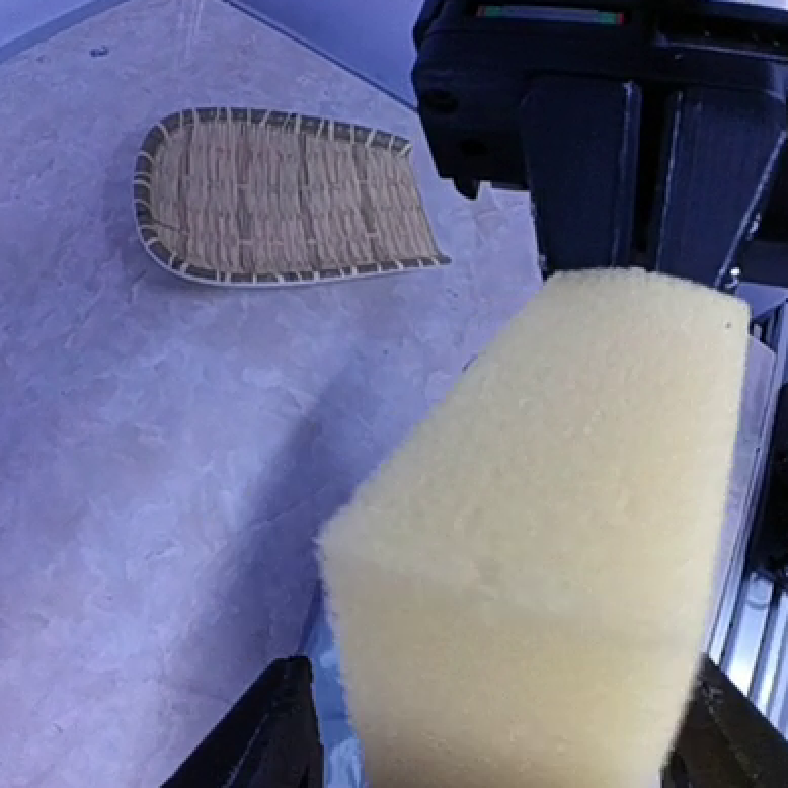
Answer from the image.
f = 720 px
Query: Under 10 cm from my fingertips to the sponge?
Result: yes
